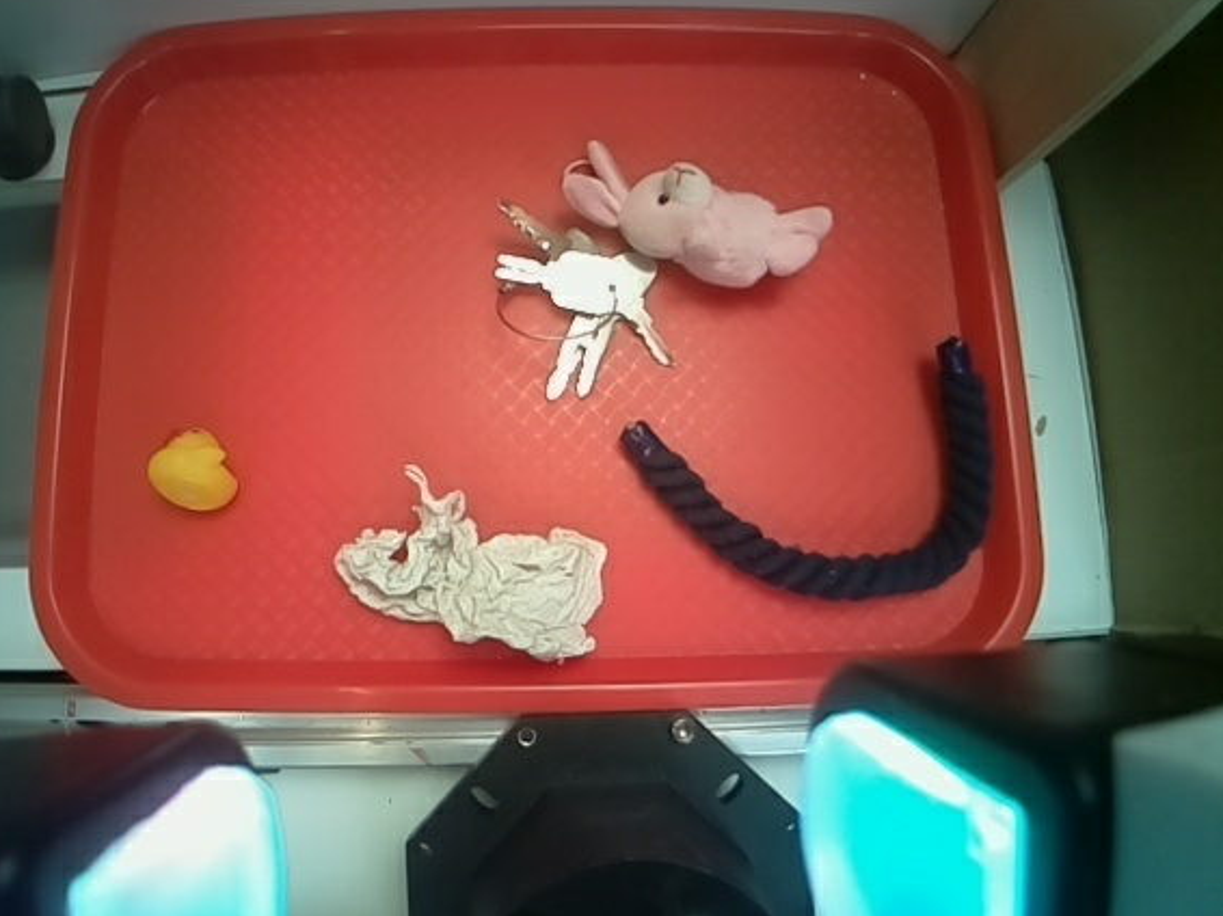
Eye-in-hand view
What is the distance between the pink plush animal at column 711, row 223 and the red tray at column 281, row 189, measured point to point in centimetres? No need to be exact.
Roughly 18 centimetres.
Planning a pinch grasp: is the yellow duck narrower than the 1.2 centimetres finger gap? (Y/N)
N.
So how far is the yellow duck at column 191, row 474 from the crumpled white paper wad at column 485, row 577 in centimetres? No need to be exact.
Roughly 12 centimetres.
